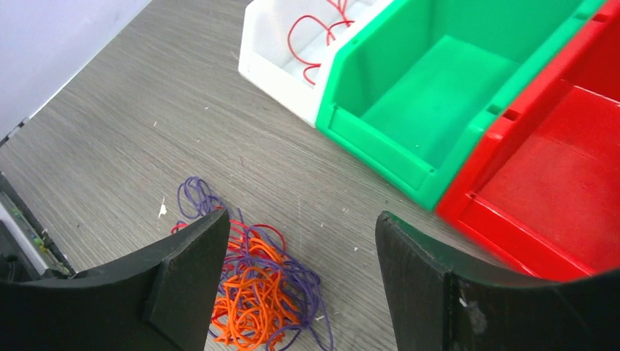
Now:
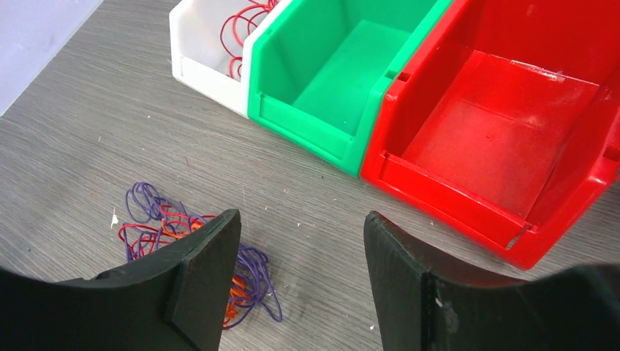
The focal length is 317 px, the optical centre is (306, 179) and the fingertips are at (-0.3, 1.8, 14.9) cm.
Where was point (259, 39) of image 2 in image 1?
[344, 49]
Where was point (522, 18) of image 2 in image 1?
out of view
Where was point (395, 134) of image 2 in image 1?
[483, 173]
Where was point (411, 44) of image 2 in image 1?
[521, 78]
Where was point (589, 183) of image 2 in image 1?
out of view
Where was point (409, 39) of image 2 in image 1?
[519, 72]
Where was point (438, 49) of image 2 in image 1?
[552, 87]
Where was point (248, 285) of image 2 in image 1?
[300, 308]
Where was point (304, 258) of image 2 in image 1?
[358, 286]
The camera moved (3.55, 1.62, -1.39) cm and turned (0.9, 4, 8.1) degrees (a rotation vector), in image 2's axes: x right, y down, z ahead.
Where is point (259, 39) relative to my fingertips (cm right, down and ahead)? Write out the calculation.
Same point in image 1: (344, 49)
Lens distortion: small
With the camera's turn undone = (344, 49) rotated by (-0.9, -4, -8.1) degrees = (303, 53)
Parallax in x = 303 - 259 = 44 px
Pixels from centre = 303 - 306 = -3 px
Depth = (focal length * move right - pixels from centre * move ahead) / parallax = (317 * 3.55 - (-3) * (-1.39)) / 44 = (1125.35 - 4.17) / 44 = 1121.18 / 44 = 25.5 cm
Right of the camera = (x - centre x) * depth / focal length = (259 - 306) * 25.5 / 317 = -3.8 cm
Down from the camera = (y - centre y) * depth / focal length = (39 - 179) * 25.5 / 317 = -11.3 cm
From the fingertips = (right, down, depth) - fingertips = (-3.8, -11.3, 25.5) - (-0.3, 1.8, 14.9) = (-3.5, -13.1, 10.6) cm
Between the fingers? no
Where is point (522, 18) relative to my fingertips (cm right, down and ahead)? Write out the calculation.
Same point in image 1: out of view, so can't triangulate
Depth ≈ 23.7 cm
Right of the camera ≈ 16.4 cm
Down from the camera ≈ -12.2 cm
From the fingertips = (right, down, depth) - fingertips = (16.4, -12.2, 23.7) - (-0.3, 1.8, 14.9) = (16.7, -14.0, 8.8) cm
Between the fingers? no
